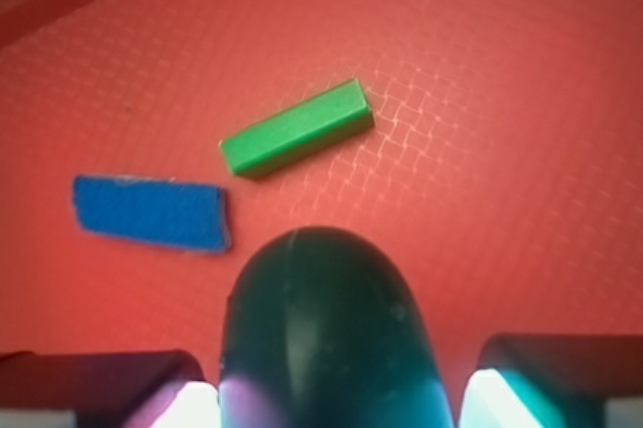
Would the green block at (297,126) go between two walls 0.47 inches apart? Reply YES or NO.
NO
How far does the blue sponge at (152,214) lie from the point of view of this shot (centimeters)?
Approximately 21.4 centimeters.
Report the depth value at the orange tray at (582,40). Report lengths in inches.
8.0 inches or so.
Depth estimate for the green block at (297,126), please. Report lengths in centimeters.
About 19.5 centimeters from the camera.
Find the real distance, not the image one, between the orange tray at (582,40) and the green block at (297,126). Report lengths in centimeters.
roughly 13.0 centimeters
